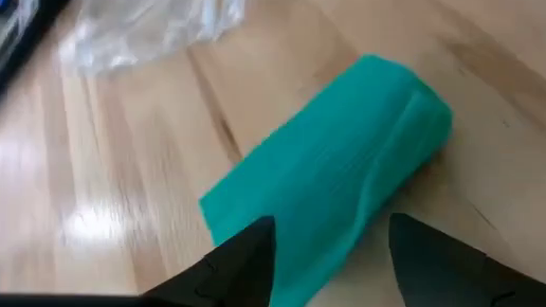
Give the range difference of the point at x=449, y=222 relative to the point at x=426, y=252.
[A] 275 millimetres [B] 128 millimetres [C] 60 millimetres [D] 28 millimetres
C
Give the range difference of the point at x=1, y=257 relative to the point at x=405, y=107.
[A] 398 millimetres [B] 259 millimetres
B
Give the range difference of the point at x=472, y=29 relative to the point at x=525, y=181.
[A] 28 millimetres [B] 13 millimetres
A
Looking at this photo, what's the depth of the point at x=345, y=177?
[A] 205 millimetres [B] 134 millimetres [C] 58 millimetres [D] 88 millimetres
B
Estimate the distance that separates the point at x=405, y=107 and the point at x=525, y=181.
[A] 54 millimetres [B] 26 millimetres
A
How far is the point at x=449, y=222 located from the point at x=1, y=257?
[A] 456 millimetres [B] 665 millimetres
A
